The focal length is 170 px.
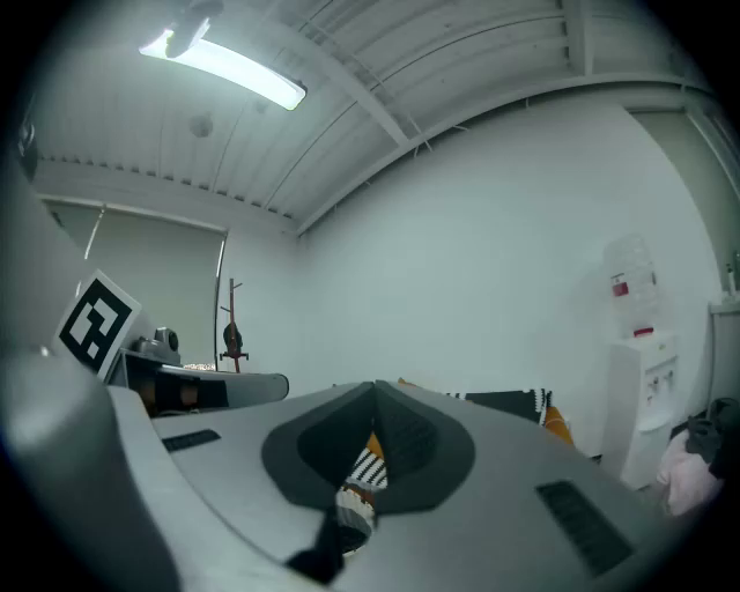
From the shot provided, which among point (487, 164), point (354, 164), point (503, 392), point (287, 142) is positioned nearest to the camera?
point (503, 392)

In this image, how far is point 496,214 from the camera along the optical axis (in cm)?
101.1

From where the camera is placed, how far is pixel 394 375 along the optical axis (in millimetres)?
1308

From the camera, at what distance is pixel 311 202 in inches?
83.10

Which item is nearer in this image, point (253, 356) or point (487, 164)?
point (487, 164)

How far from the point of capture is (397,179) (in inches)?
62.03

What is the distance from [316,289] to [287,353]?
82.4cm

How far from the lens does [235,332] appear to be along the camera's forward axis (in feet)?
3.99

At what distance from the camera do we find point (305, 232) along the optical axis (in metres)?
2.44

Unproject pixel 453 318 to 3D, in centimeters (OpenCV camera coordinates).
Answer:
(54.9, 15.6, 112.3)

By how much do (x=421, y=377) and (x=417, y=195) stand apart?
1.50 m

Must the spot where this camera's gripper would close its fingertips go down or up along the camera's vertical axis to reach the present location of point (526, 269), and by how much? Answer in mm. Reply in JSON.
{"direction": "up", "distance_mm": 212}

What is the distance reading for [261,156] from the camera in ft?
4.39

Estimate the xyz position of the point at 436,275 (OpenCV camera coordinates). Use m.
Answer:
(0.465, -0.145, 1.236)

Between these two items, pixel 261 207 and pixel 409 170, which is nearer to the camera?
pixel 409 170

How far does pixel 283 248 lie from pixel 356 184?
48.71 inches

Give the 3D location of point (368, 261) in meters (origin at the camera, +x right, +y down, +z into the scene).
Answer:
(-0.043, -0.321, 1.652)

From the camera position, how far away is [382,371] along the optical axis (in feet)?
4.52

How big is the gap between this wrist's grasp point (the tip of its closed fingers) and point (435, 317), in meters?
1.19

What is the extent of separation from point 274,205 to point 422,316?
2.29 m

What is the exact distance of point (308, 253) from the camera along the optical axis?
2310mm

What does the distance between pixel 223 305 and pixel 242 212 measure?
1.21 meters

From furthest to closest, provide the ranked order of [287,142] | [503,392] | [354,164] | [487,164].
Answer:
[354,164] > [287,142] > [487,164] > [503,392]

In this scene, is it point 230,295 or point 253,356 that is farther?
point 253,356

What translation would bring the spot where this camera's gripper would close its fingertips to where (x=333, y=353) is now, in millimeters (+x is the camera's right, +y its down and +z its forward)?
(-399, 545, 1641)

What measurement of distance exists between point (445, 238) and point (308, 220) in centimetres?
177.4

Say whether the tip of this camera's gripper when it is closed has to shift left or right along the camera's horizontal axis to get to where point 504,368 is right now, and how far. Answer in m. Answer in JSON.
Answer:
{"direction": "right", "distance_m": 0.814}
